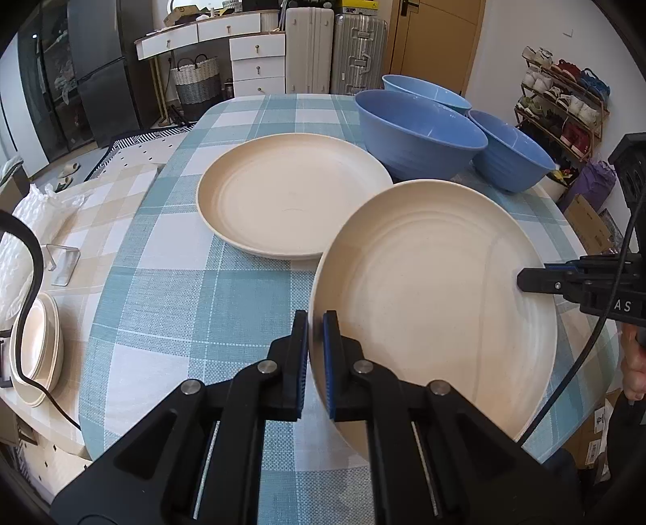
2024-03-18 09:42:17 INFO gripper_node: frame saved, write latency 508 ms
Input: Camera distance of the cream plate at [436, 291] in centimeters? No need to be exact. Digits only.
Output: 16
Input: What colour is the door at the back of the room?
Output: The door is light brown.
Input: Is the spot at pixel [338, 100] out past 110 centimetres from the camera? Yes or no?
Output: no
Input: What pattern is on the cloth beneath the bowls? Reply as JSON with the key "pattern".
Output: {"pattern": "checked"}
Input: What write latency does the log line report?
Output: 508 ms
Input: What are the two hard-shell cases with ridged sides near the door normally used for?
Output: Carrying belongings when travelling
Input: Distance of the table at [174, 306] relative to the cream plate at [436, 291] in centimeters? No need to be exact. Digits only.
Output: 20
